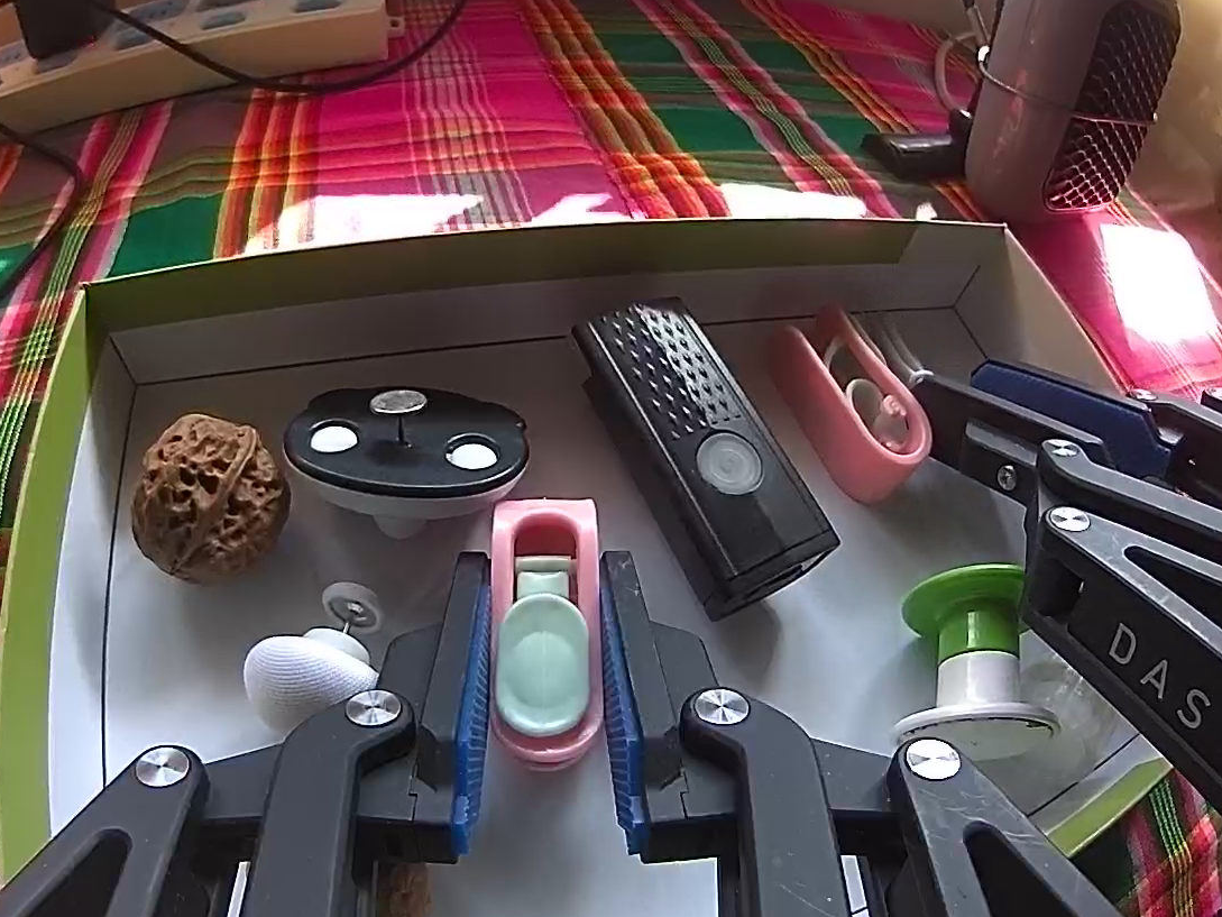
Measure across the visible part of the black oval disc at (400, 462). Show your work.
Real size: about 4.4 cm
Opposite edges: (287, 462), (527, 462)
Apparent size = 527 - 287 = 240 px
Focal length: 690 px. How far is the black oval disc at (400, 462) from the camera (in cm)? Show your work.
Depth = focal length * real size / apparent size = 690 * 4.4 / 240 = 12.7 cm
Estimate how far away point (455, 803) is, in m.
0.067
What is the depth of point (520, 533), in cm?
11.6
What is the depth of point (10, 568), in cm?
8.5
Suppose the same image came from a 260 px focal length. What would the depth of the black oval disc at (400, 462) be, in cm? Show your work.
Depth = focal length * real size / apparent size = 260 * 4.4 / 240 = 4.8 cm
